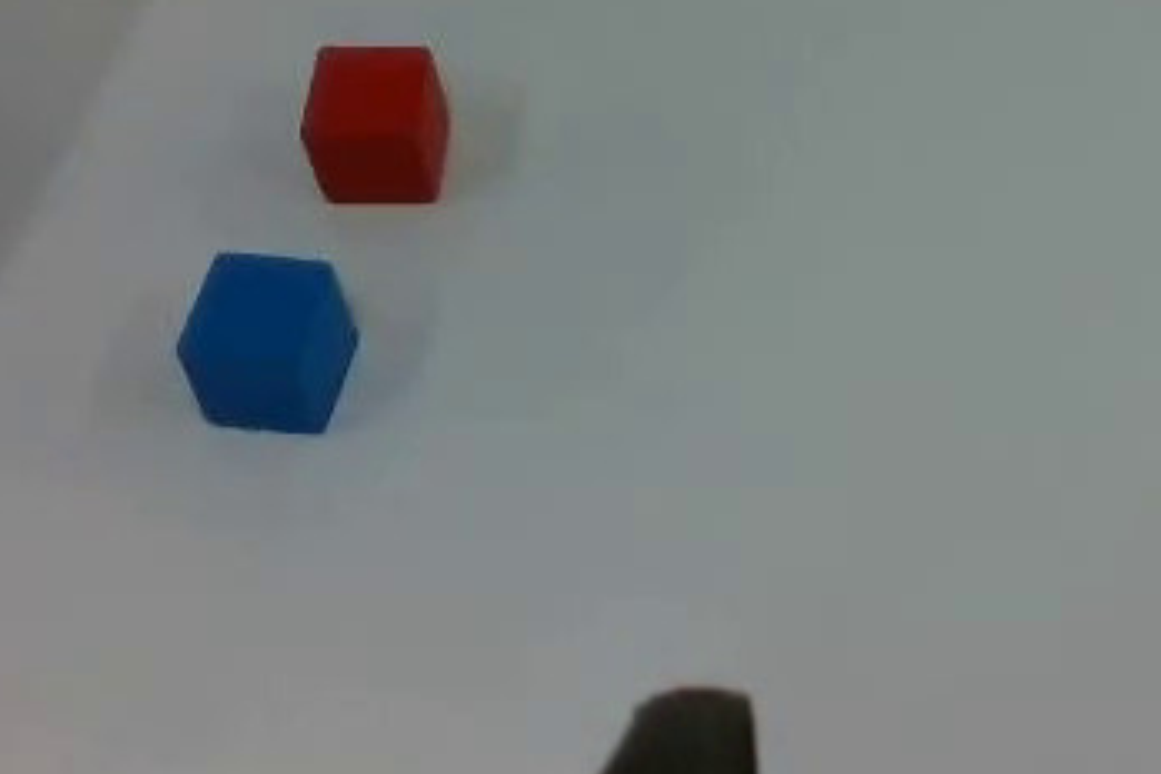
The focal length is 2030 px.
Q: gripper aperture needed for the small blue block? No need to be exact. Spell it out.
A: four centimetres
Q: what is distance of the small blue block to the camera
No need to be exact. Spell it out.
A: forty-six centimetres
